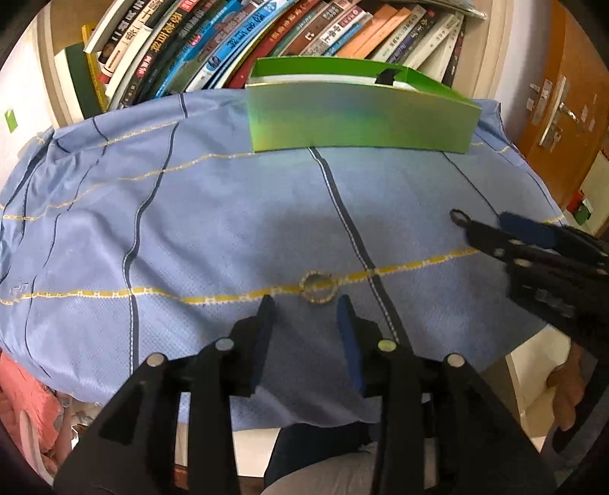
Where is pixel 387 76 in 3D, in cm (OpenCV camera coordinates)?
(9.6, -19.1, 20.9)

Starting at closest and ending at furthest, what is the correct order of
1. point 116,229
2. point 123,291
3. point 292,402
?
point 292,402 → point 123,291 → point 116,229

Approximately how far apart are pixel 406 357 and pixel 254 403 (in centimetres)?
7.8

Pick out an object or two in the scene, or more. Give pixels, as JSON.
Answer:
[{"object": "book", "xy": [213, 41]}]

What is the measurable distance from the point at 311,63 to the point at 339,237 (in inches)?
12.72

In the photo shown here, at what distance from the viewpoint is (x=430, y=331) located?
118 mm

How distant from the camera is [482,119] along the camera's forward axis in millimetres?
299

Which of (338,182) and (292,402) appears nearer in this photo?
(292,402)

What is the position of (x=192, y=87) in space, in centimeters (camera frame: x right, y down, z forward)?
(-19.7, -27.0, 30.8)

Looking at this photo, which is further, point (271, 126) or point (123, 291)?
point (271, 126)

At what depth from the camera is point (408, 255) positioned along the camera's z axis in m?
0.152

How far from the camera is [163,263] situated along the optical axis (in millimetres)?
140

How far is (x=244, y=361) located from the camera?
72 millimetres

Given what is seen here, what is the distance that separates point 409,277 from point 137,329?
0.179 metres

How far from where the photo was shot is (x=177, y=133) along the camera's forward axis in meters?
0.259

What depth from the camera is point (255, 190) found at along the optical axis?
187mm

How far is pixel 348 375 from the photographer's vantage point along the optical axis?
4.14 inches

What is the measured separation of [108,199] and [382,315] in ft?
0.918
